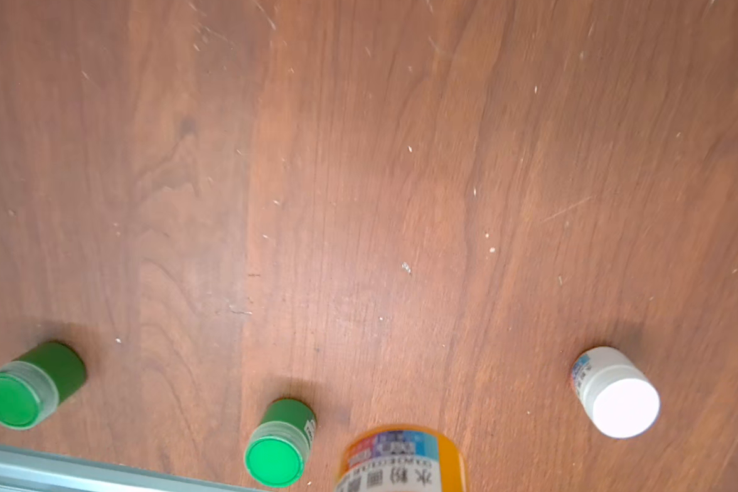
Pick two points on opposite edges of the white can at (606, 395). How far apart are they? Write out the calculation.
Physical size ≈ 3.2 cm
Edges: (585, 409), (643, 373)
Size in pixels = √((643 − 585)² + (409 − 373)²) = 68 px
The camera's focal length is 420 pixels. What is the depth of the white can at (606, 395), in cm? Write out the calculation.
Distance from the camera = focal length × physical size / size in pixels = 420 × 3.2 / 68 = 19.8 cm
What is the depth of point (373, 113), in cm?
20.3
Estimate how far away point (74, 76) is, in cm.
20.1
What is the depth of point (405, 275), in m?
0.23
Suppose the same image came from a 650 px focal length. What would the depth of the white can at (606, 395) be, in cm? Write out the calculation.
Distance from the camera = focal length × physical size / size in pixels = 650 × 3.2 / 68 = 30.6 cm
